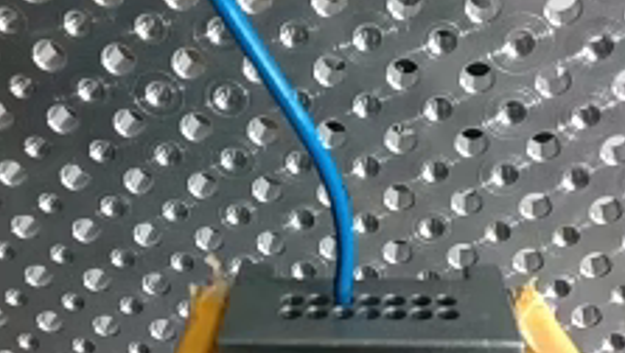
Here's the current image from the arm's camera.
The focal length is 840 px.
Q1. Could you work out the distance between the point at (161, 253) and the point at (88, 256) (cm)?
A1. I get 2.5 centimeters.

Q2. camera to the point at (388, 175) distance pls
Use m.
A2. Roughly 0.247 meters from the viewpoint.

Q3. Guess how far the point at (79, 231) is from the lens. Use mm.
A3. It's roughly 278 millimeters from the lens.

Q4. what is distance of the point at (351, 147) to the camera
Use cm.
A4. 24.4 centimeters.

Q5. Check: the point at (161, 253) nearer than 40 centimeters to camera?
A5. yep

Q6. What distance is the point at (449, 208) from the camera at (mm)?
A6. That's 250 millimeters.

